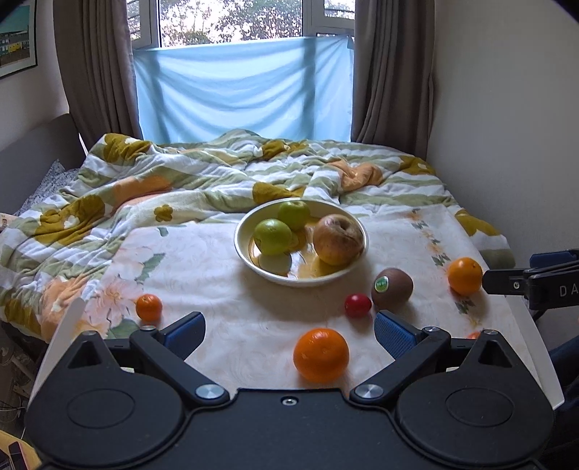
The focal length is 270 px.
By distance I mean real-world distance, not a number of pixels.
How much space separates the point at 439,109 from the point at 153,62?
1.60 metres

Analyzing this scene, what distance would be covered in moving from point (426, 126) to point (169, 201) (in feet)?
4.30

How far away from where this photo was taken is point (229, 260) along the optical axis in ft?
1.31

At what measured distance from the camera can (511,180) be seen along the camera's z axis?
69.0 centimetres

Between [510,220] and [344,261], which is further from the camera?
[510,220]

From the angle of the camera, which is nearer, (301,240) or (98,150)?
(301,240)

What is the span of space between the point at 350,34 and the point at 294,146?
2.584 feet

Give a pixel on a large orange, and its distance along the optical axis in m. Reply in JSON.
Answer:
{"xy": [321, 355], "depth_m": 0.240}

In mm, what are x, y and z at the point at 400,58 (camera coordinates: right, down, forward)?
(579, -1017, 1045)

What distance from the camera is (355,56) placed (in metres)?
1.10

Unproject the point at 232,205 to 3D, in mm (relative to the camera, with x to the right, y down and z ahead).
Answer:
(-179, -147, 823)

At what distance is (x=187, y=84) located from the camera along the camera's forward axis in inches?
49.64

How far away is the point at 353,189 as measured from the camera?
929 millimetres

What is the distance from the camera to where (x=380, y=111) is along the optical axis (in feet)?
4.11

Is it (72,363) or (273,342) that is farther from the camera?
(273,342)

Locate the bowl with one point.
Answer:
(253,266)

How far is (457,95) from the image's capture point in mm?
899

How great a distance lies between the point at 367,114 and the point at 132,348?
1.52m

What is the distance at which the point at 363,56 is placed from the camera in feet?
3.51
